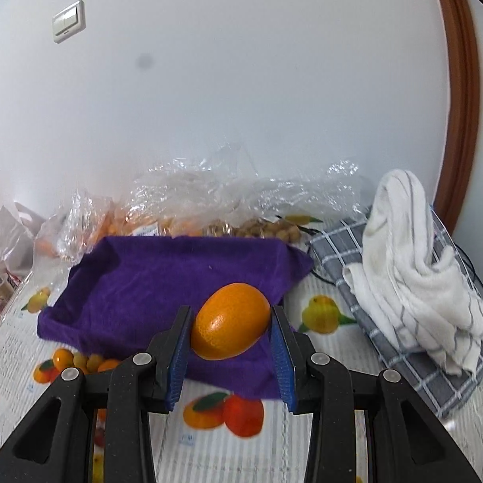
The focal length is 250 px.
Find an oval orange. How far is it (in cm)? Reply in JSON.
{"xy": [231, 326], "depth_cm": 10.0}
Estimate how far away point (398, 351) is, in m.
0.207
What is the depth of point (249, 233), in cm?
40.6
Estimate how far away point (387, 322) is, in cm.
23.1
